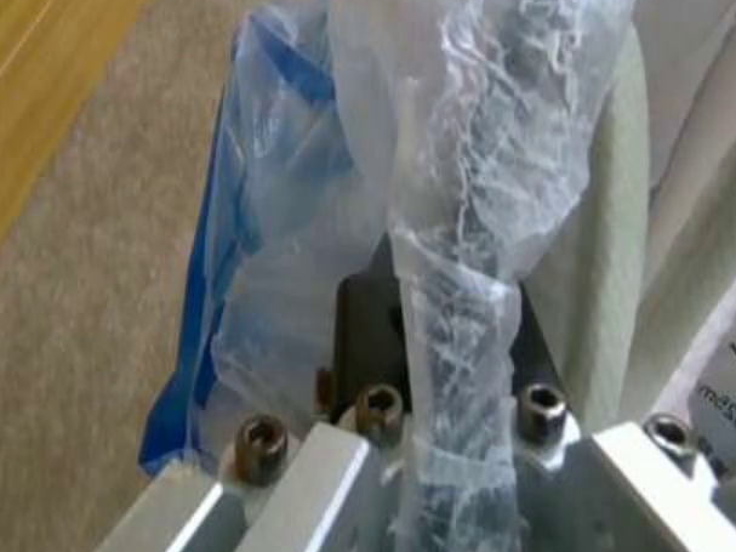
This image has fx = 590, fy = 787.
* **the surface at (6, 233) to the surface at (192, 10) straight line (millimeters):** 245
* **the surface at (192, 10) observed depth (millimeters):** 574
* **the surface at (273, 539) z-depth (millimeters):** 77
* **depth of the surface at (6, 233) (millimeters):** 422
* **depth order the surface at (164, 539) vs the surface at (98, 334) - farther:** surface at (98, 334)
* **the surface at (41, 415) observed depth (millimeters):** 378
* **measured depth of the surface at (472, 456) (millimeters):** 100
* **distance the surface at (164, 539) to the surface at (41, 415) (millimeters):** 354
